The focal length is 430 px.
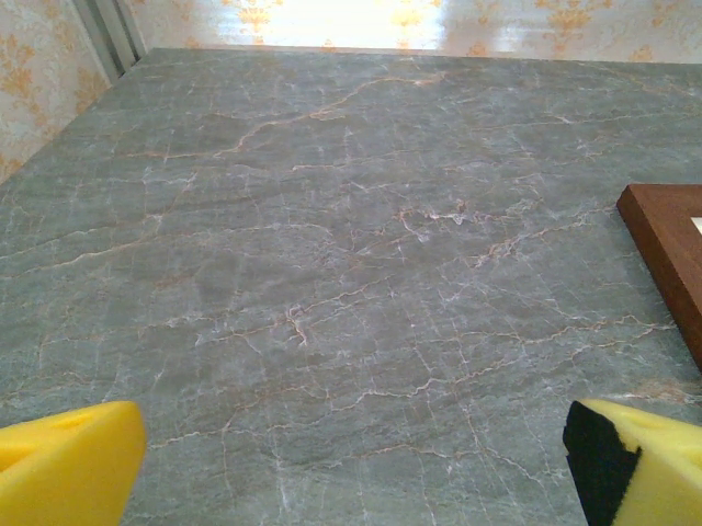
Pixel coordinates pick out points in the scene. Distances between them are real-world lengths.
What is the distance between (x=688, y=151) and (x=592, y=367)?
19.1 centimetres

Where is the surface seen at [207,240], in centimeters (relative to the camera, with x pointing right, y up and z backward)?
(-7.7, 1.3, -24.0)

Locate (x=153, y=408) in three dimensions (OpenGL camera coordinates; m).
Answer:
(-0.079, -0.059, -0.175)

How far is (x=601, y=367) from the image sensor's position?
0.585ft

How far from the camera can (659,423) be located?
7.7cm

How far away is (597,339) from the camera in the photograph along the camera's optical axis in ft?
0.614

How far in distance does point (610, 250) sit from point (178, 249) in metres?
0.229

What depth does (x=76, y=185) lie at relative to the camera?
27.9cm

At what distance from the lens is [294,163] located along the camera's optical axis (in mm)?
285

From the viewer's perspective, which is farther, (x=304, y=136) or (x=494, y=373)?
(x=304, y=136)

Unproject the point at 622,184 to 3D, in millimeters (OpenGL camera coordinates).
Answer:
(166, 48, -256)

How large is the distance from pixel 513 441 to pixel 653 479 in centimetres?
10.0

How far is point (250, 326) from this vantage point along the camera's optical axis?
0.200m

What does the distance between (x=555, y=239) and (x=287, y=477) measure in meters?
0.176

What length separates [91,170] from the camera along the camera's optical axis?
0.951 ft

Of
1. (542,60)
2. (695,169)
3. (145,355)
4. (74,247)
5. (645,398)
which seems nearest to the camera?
(645,398)

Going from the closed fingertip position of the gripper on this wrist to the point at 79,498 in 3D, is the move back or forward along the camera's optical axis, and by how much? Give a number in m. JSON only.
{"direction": "back", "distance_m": 0.018}

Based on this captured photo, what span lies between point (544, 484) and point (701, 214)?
164 millimetres

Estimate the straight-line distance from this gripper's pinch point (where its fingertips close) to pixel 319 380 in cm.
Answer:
8.9

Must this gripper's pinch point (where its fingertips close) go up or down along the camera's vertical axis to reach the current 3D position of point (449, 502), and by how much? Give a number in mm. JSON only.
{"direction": "down", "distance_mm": 48}

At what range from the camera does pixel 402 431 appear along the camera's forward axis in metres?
0.165

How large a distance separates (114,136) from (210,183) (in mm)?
106

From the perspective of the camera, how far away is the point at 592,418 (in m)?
0.083

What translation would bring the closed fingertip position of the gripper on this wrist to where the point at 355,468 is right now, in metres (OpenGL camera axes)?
(0.003, -0.040, -0.063)

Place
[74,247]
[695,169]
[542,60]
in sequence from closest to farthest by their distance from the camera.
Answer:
[74,247] < [695,169] < [542,60]

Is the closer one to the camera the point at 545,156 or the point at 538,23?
the point at 545,156

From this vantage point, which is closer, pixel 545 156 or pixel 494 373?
pixel 494 373
